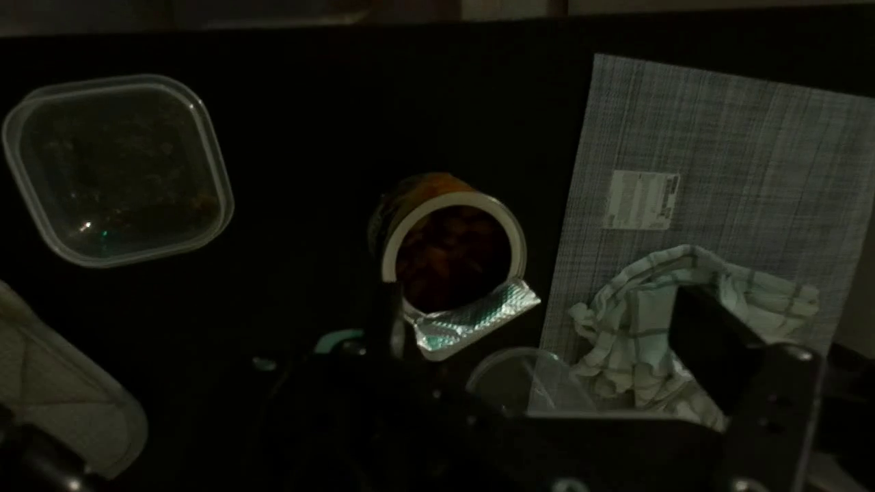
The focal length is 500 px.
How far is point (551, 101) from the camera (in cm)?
33.3
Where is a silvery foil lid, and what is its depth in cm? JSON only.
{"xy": [475, 317], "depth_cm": 28.3}
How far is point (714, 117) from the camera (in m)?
0.375
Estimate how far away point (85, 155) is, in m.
0.263
